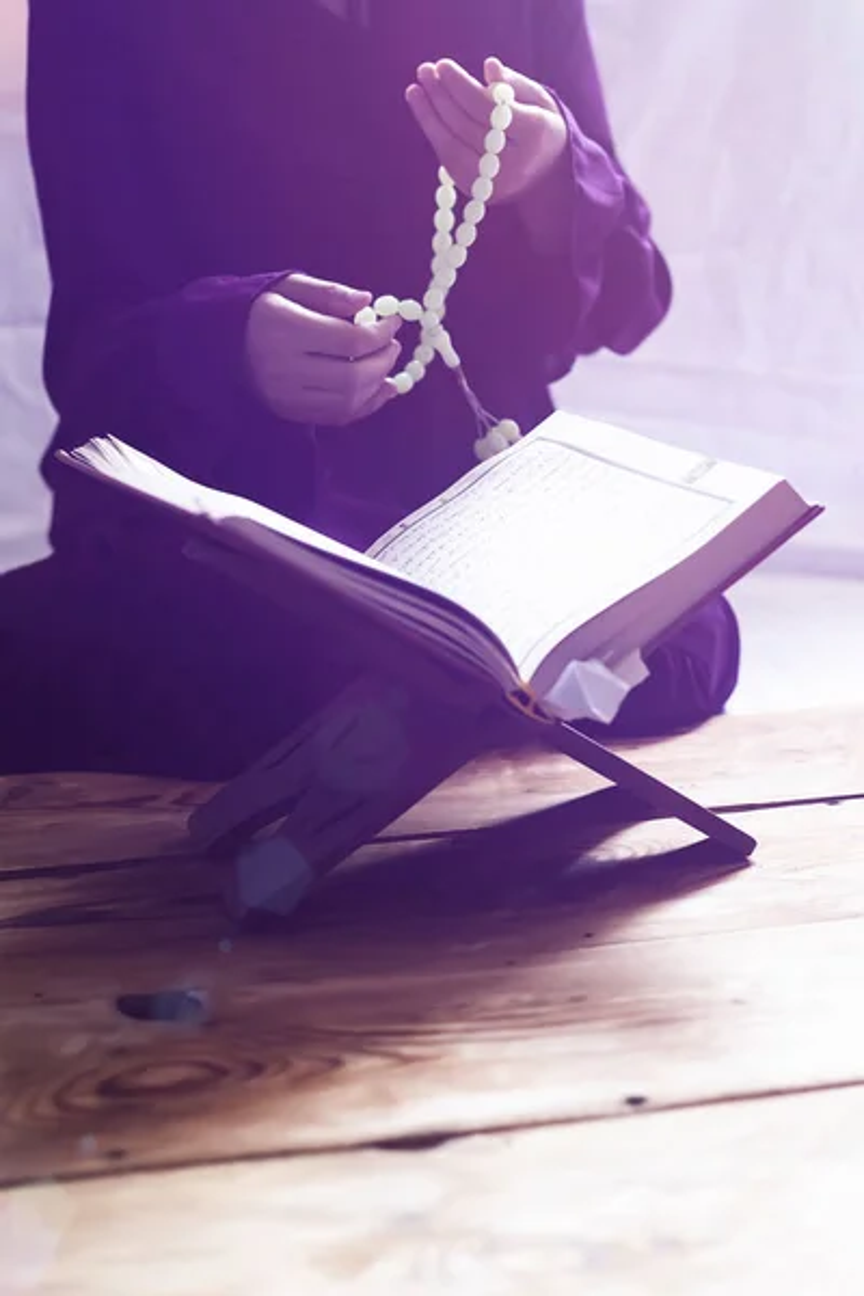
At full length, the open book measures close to 0.323 m.
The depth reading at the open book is 0.963 m.
